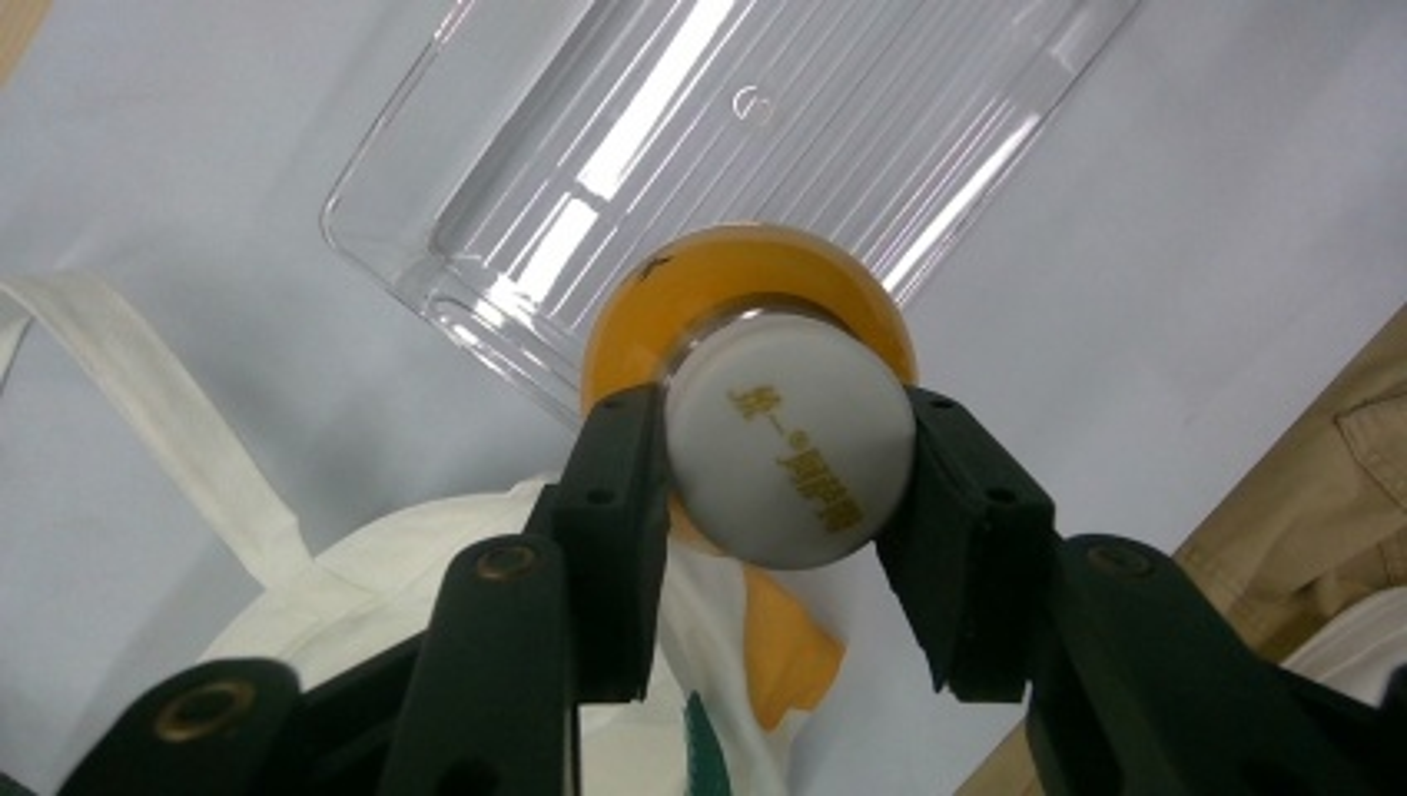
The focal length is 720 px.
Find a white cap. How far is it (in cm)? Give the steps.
Pixel: (788, 416)
Endpoints: (789, 316), (789, 568)
Apparent size = 568 - 316 = 252 px
Real size: about 3.2 cm
Distance = focal length * real size / apparent size = 720 * 3.2 / 252 = 9.1 cm
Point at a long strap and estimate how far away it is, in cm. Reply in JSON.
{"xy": [131, 363], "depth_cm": 23.9}
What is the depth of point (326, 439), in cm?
30.2
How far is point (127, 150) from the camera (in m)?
0.282
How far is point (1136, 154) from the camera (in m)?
0.287
